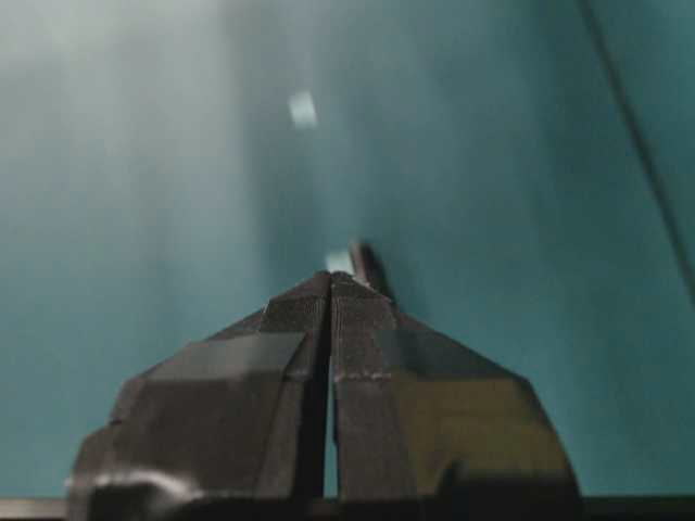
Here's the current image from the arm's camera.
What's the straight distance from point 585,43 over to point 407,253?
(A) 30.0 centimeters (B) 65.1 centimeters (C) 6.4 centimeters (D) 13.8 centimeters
(D) 13.8 centimeters
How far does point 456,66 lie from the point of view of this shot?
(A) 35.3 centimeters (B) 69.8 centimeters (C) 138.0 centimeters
(A) 35.3 centimeters
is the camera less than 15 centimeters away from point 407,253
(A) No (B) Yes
(A) No
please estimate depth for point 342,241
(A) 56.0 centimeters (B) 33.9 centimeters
(B) 33.9 centimeters
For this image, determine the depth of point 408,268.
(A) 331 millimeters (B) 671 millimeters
(A) 331 millimeters
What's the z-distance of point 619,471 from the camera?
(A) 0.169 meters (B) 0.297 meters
(B) 0.297 meters
